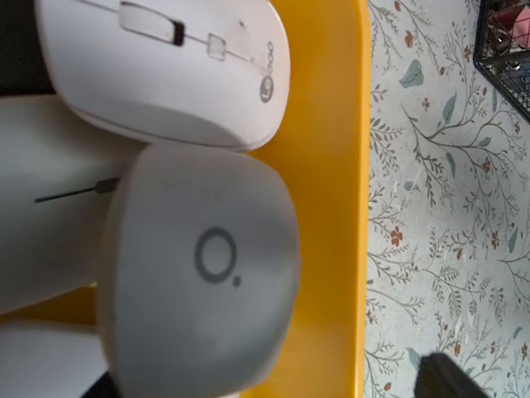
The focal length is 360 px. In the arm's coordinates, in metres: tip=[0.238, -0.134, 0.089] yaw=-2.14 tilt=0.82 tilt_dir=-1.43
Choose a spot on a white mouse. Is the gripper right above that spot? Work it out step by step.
White mouse: pixel (162, 36)
Spot straight below the gripper: (165, 299)
Gap right in the picture ≈ -0.026 m
Gap up in the picture ≈ 0.083 m
Picture right, in the arm's axes = (cos(yaw), sin(yaw)) = (cos(-2.14), sin(-2.14)) = (-0.539, -0.842)
Picture up, in the arm's axes = (-sin(yaw), cos(yaw)) = (0.842, -0.539)
Move = gap right · picture right + gap up · picture up = -0.026 · (-0.539, -0.842) + 0.083 · (0.842, -0.539) = (0.084, -0.023) m
Target = tip + move = (0.238, -0.134) + (0.084, -0.023) = (0.322, -0.157) m
Distance to move = √(0.084² + (-0.023)²) = 0.087 m
Lined up (within 0.02 m)? 0.087 ≥ 0.02, so no
